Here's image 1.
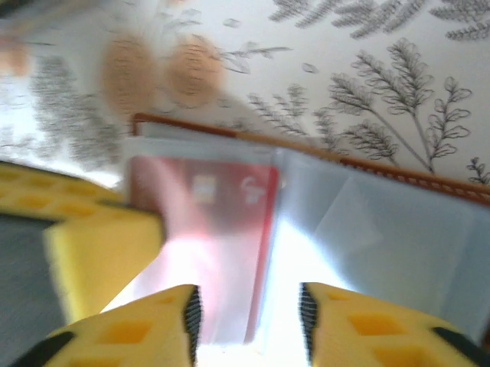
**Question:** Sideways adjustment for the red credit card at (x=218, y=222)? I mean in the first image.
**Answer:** Left by 0.012 m

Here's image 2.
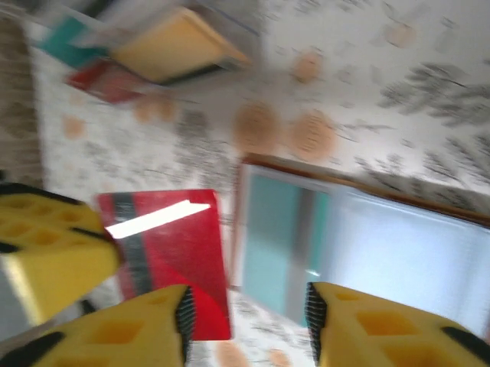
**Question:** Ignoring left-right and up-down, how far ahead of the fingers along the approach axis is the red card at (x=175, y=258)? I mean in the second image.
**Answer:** About 0.037 m

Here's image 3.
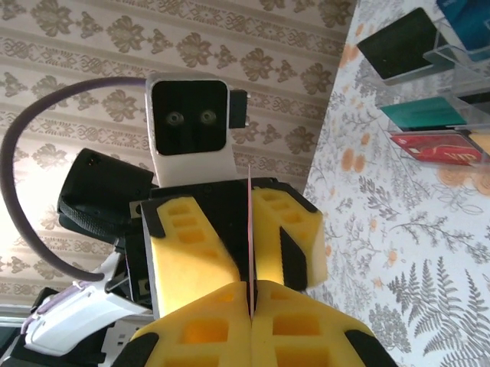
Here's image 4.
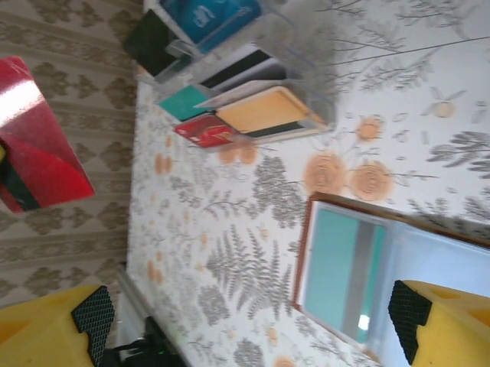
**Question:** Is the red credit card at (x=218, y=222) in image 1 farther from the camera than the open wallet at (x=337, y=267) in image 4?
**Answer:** No

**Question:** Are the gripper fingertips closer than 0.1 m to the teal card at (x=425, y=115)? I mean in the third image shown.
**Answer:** No

